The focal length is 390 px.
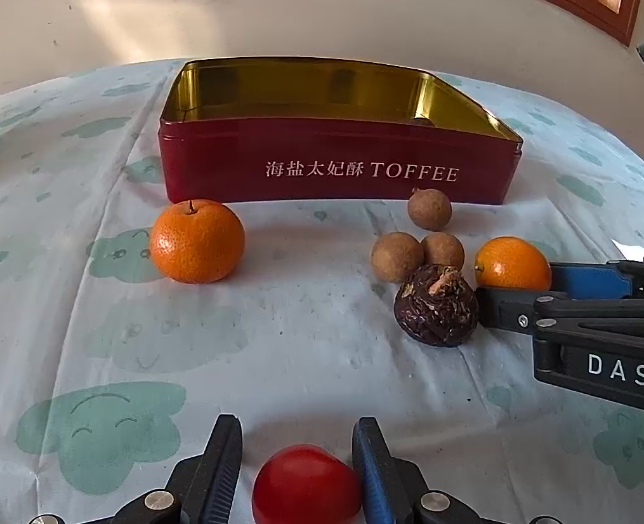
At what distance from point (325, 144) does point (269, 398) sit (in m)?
0.140

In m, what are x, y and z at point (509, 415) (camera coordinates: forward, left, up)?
(0.135, -0.077, -0.058)

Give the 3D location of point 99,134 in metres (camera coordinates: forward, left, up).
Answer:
(0.297, 0.194, 0.122)

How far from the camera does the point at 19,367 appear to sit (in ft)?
0.406

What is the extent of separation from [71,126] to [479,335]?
1.290 feet

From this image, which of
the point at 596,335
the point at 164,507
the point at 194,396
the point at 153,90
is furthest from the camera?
the point at 153,90

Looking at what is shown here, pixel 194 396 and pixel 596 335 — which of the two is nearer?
pixel 596 335

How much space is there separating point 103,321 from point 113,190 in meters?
0.113

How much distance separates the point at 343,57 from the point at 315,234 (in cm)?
57.9

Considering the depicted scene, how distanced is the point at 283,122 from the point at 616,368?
0.598 feet

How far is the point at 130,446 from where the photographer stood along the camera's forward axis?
0.110 metres

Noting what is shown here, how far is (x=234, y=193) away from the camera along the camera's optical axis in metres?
0.219

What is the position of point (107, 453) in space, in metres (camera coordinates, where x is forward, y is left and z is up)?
(0.106, 0.073, -0.063)

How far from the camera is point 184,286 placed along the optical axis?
6.63 inches

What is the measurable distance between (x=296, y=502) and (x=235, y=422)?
32 millimetres

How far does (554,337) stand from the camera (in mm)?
101

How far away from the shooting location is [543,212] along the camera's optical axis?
26.4 centimetres

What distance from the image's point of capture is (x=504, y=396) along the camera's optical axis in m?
0.142

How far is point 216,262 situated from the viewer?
0.159 meters

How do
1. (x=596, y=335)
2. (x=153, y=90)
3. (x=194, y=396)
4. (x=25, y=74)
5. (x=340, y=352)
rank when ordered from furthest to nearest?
1. (x=25, y=74)
2. (x=153, y=90)
3. (x=340, y=352)
4. (x=194, y=396)
5. (x=596, y=335)

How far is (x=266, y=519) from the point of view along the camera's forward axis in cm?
8.7

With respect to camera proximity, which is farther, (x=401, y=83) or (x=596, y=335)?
(x=401, y=83)

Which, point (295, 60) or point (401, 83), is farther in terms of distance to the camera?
point (401, 83)
